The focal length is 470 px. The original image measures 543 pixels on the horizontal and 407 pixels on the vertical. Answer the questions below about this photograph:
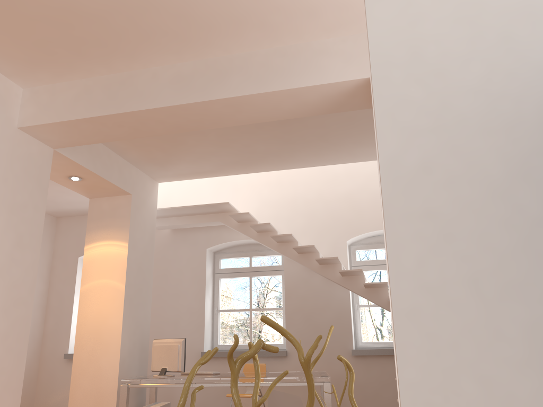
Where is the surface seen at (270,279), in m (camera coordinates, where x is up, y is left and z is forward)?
(-1.54, 0.02, 9.51)

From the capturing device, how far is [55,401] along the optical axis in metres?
7.64

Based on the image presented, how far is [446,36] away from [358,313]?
6.75 m

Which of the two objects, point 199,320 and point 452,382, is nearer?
point 452,382

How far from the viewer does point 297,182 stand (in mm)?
7707

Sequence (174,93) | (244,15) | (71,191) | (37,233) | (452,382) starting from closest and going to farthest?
(452,382), (244,15), (174,93), (37,233), (71,191)

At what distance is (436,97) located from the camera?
806 mm

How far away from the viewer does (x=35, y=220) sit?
4.40 meters

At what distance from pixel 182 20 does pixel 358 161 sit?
11.1ft

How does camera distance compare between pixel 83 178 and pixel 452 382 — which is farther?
pixel 83 178

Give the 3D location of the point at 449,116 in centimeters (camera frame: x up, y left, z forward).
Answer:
(15, -30, 79)

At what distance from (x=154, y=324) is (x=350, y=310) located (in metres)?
3.16

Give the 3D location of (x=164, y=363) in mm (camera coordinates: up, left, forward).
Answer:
(-1865, 1246, 5485)

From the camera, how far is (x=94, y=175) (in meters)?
5.47

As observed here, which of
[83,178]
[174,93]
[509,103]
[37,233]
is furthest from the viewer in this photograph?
[83,178]

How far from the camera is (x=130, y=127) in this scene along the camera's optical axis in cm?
430

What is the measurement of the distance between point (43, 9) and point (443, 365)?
3.66m

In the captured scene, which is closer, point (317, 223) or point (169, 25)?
point (169, 25)

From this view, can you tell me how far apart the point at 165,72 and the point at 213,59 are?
1.43ft

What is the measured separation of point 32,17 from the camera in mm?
3448

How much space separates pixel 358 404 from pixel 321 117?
4.07 m

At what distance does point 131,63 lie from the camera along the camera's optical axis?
4.02 meters

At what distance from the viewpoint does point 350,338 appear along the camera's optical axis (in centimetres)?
682
